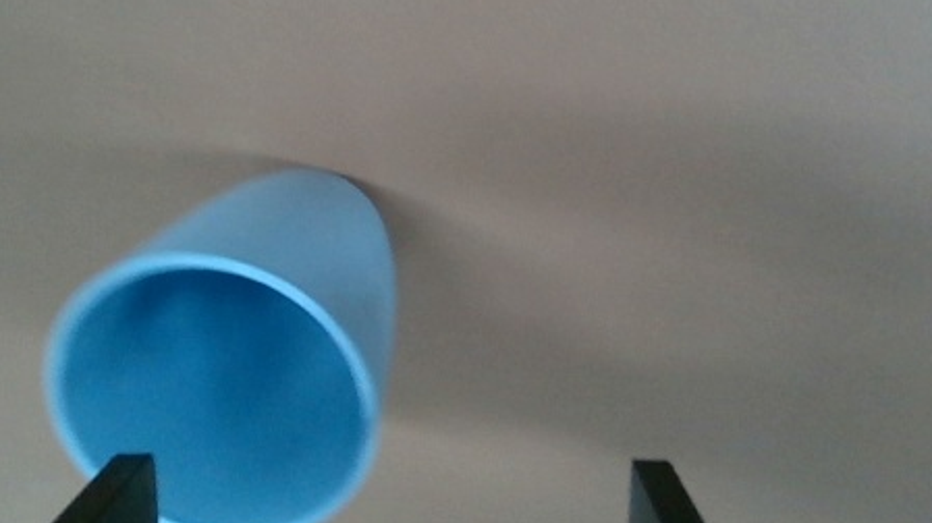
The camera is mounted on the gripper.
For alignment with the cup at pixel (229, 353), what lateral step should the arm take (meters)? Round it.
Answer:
0.06 to the left
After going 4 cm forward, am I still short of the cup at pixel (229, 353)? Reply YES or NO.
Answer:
YES
